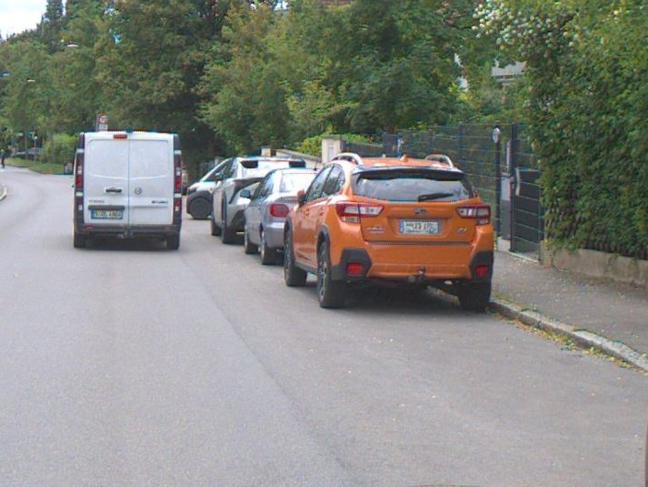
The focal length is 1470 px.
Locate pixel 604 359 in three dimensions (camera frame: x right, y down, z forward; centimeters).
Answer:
(224, 88, 1227)

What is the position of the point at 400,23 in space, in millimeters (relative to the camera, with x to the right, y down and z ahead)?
(2064, -5666, 39875)

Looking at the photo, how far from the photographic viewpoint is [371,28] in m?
41.5

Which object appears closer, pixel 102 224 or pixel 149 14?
pixel 102 224

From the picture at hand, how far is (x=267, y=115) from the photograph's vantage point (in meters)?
59.3

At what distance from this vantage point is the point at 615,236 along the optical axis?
18.1 m

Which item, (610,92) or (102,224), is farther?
(102,224)

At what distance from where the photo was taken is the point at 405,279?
16.0 metres

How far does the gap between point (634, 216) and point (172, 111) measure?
59648mm

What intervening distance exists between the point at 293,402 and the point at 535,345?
162 inches

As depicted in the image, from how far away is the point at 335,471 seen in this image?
741cm

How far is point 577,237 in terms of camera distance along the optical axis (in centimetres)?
1970

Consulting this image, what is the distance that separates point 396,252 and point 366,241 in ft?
1.04

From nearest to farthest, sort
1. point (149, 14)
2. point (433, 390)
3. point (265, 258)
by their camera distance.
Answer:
point (433, 390) < point (265, 258) < point (149, 14)

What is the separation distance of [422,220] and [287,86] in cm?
4217

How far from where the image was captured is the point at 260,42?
5980 centimetres

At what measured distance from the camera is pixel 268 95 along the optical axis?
192 feet

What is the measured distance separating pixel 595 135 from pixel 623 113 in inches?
50.7

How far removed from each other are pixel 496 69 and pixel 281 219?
29.7m

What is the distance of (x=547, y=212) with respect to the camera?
21.3 metres

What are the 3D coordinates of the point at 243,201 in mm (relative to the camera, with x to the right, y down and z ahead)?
(-1475, -727, 26853)

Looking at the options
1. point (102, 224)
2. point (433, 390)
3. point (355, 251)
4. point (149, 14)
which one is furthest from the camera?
point (149, 14)

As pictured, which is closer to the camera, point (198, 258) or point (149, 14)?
point (198, 258)
